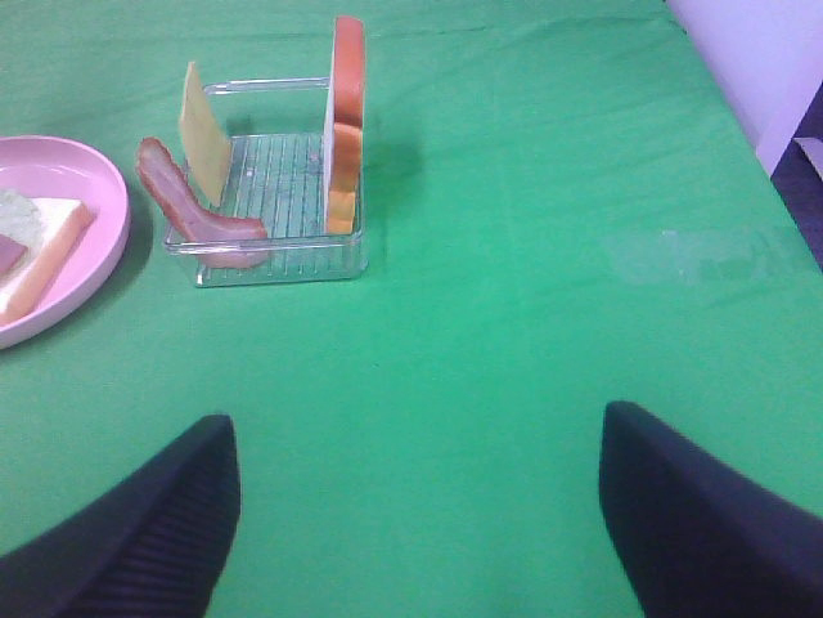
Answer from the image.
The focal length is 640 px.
Prompt: If the cheese slice near (64, 218) tows the bacon strip near (198, 224) behind it, which way is the pair heading in the image, left or right?
Response: left

Prompt: If x increases rightward in the image, is the image x of the bacon strip near (198, 224) minus the image x of the cheese slice near (64, 218) negative or positive?
Response: positive

Prompt: If the camera turned toward the green cloth near (584, 238) and badly overshot, from which edge of the view would the green cloth near (584, 238) leave, left or right?
Response: left

Prompt: Which way, right or left, should the robot turn its wrist to bring the green cloth near (584, 238) to the middle of the picture?
Response: right

